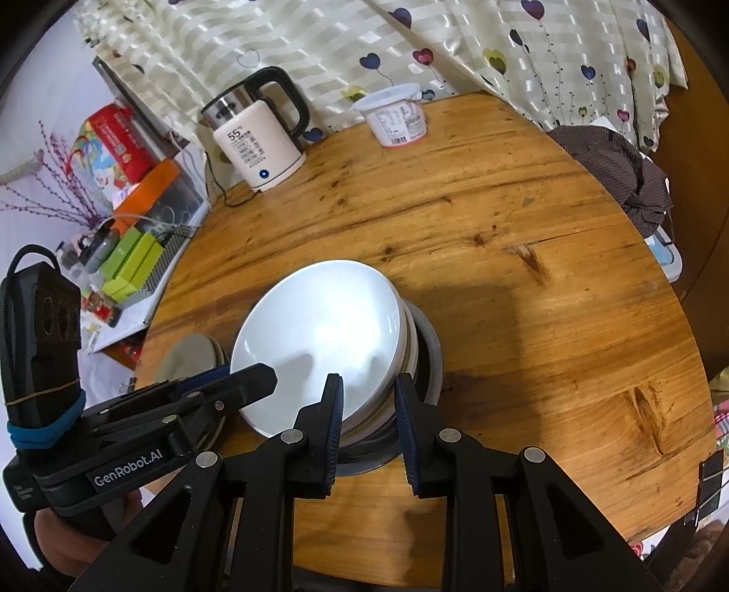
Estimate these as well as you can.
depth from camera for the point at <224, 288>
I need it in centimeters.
37.7 cm.
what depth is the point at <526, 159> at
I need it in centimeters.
27.0 cm.
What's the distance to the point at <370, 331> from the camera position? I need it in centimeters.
16.7 cm.
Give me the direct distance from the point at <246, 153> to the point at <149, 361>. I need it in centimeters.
43.4 cm.
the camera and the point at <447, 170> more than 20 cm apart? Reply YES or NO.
YES.
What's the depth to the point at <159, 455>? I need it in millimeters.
70 mm.
